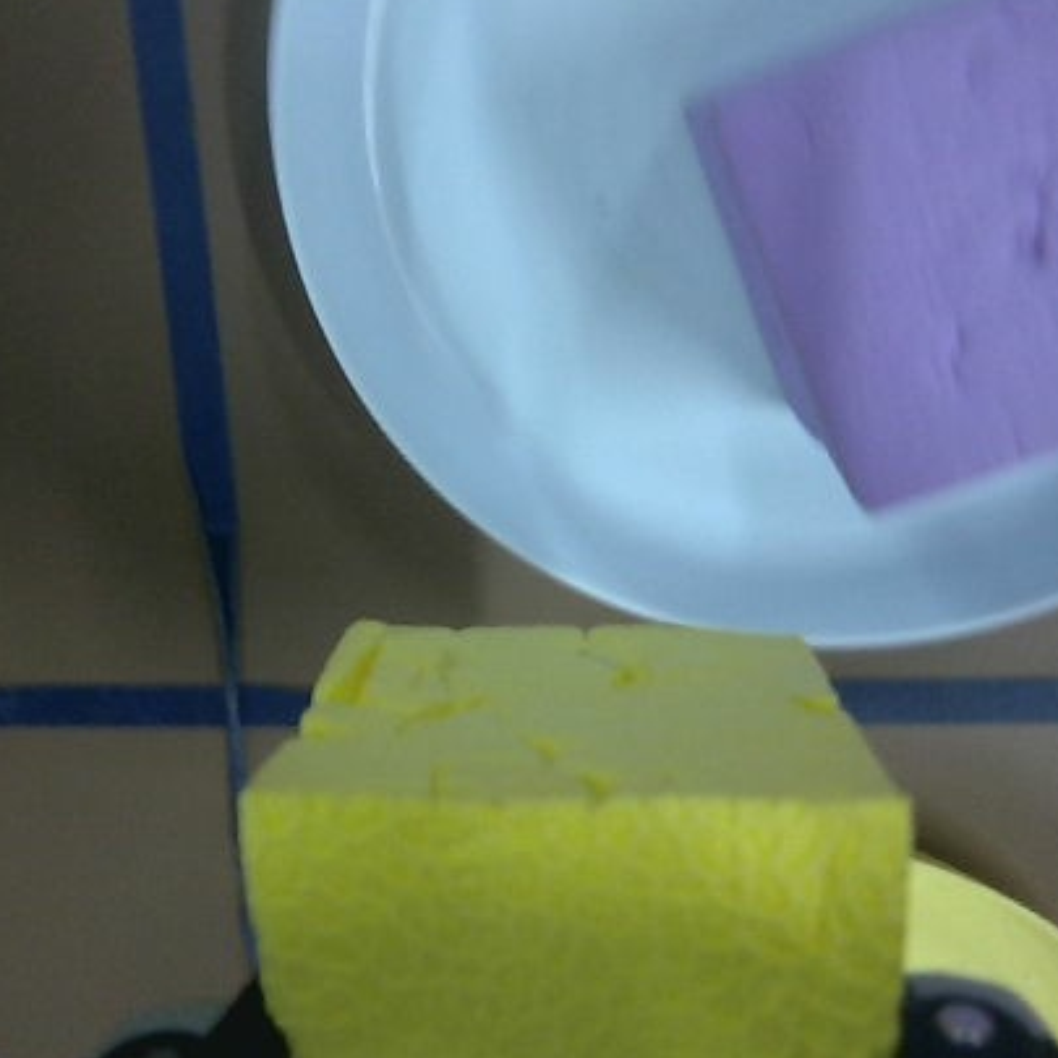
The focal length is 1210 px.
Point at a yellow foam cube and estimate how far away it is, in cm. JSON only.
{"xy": [565, 868], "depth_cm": 11.1}
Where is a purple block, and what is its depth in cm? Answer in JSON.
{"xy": [1007, 241], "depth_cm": 15.0}
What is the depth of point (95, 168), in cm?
22.3
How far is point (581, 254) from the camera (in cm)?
21.5
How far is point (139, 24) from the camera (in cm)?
21.5
